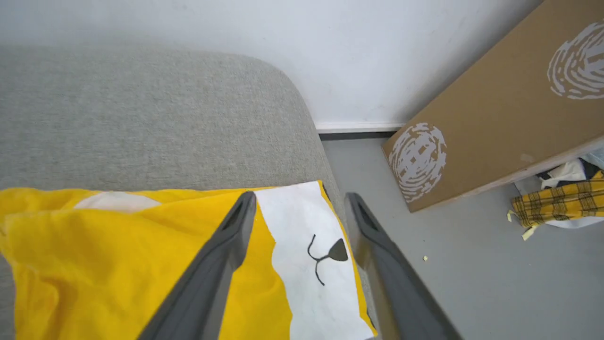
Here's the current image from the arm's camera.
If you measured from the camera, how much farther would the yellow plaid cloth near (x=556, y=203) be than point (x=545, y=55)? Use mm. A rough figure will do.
351
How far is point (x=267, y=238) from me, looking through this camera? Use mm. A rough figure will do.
177
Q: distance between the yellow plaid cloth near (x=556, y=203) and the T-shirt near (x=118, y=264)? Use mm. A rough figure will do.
1137
